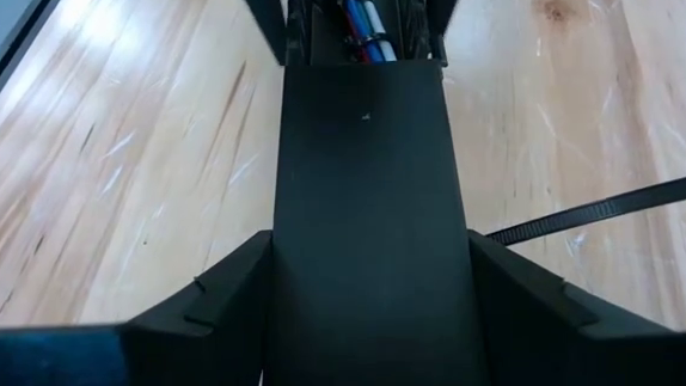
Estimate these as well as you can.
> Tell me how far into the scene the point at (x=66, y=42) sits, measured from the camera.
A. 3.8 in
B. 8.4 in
B
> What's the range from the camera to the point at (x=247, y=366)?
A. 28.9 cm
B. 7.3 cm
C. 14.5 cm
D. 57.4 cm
B
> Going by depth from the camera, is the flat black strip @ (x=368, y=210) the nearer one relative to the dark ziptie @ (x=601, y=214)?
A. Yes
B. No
A
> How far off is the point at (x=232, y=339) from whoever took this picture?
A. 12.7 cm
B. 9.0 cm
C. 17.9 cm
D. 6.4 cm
D
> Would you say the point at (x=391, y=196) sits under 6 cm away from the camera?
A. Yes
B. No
B
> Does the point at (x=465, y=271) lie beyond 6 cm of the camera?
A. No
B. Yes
B
